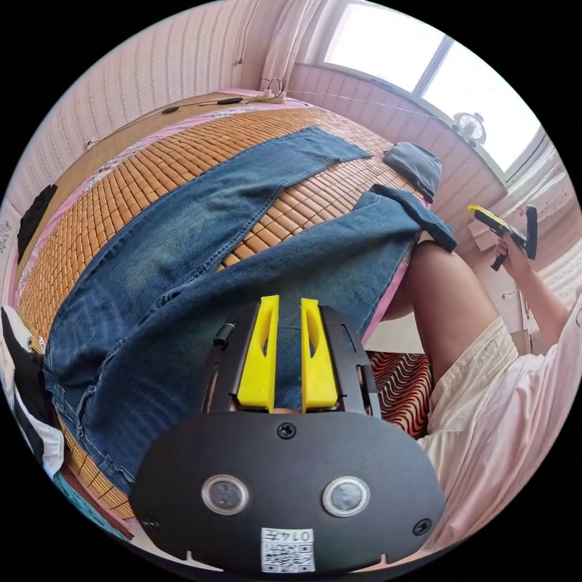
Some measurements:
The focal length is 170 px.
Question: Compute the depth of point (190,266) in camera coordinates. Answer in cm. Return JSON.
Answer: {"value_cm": 26.8}

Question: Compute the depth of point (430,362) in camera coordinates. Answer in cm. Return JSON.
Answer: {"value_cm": 31.7}

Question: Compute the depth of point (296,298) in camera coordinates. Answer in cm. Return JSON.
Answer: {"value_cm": 26.3}

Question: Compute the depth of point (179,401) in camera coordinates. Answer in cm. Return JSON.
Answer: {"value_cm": 18.2}

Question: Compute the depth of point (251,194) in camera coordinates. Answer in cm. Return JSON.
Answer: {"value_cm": 35.0}

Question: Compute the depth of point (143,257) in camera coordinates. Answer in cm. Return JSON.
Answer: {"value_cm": 25.3}

